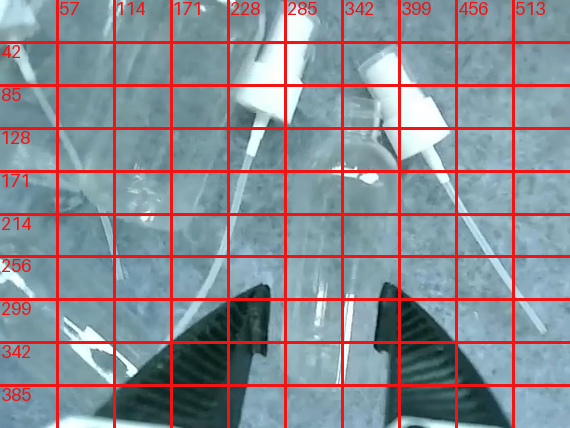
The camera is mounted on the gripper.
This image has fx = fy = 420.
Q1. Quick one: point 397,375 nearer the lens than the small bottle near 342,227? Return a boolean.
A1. True

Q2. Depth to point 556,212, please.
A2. 0.189 metres

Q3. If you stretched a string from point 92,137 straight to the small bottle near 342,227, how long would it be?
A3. 0.116 metres

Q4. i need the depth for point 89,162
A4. 0.189 metres

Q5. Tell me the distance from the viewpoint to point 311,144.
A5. 0.186 metres

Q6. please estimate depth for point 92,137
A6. 0.187 metres

